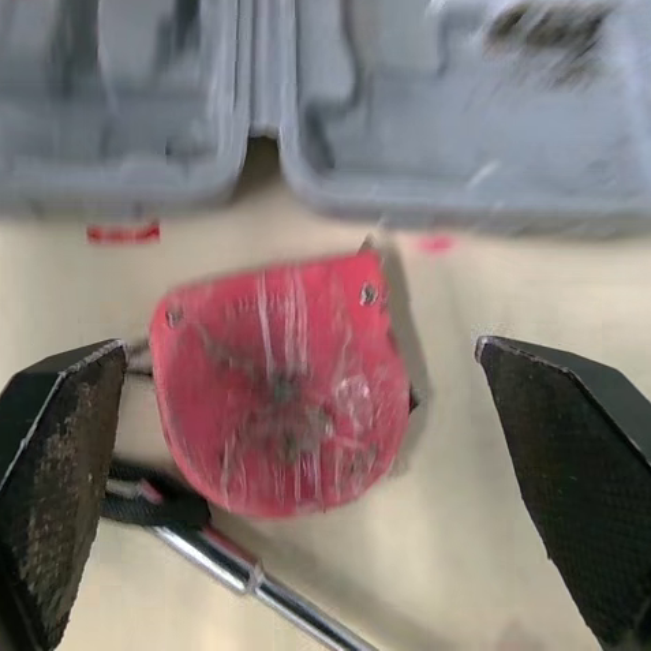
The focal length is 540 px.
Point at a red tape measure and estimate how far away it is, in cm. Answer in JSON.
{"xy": [280, 384], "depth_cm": 12.5}
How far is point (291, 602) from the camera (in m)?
0.12
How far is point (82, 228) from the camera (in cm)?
14.8
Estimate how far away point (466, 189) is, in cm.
13.2
